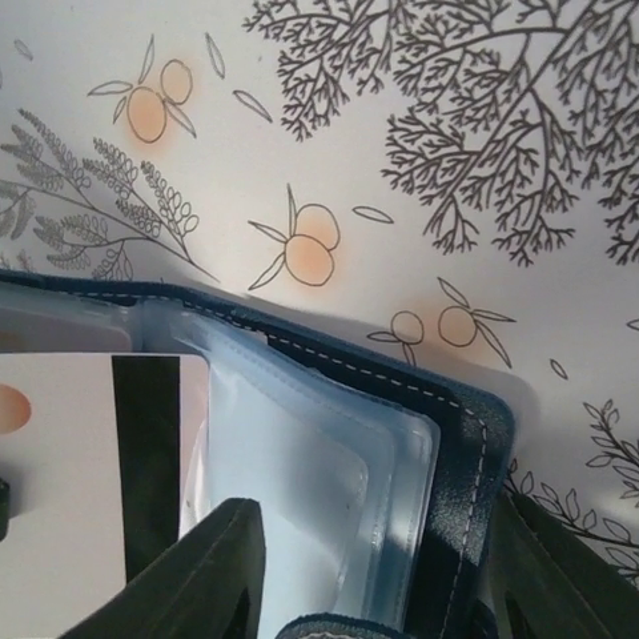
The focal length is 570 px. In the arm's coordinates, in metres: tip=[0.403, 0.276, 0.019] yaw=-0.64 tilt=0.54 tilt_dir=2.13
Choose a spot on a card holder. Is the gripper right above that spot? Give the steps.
Card holder: pixel (470, 416)
Where the gripper would land: (394, 517)
Offset right in the picture ≈ 0.011 m
Offset up in the picture ≈ 0.018 m
Picture right, in the arm's axes = (cos(yaw), sin(yaw)) = (cos(-0.64), sin(-0.64)) = (0.802, -0.597)
Picture up, in the arm's axes = (-sin(yaw), cos(yaw)) = (0.597, 0.802)
Move = offset right · picture right + offset up · picture up = 0.011 · (0.802, -0.597) + 0.018 · (0.597, 0.802) = (0.020, 0.008) m
New position = tip + move = (0.403, 0.276) + (0.020, 0.008) = (0.423, 0.284) m
Length of the move = √(0.020² + 0.008²) = 0.022 m
Lined up (within 0.02 m)? 0.022 ≥ 0.02, so no
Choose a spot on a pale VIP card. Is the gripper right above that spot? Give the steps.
Pale VIP card: pixel (7, 413)
Where the gripper would land: (394, 517)
Offset right in the picture ≈ -0.074 m
Offset up in the picture ≈ 0.012 m
Picture right, in the arm's axes = (cos(yaw), sin(yaw)) = (cos(-0.64), sin(-0.64)) = (0.802, -0.597)
Picture up, in the arm's axes = (-sin(yaw), cos(yaw)) = (0.597, 0.802)
Move = offset right · picture right + offset up · picture up = -0.074 · (0.802, -0.597) + 0.012 · (0.597, 0.802) = (-0.052, 0.054) m
New position = tip + move = (0.403, 0.276) + (-0.052, 0.054) = (0.351, 0.330) m
Length of the move = √((-0.052)² + 0.054²) = 0.075 m
Lined up (within 0.02 m)? 0.075 ≥ 0.02, so no
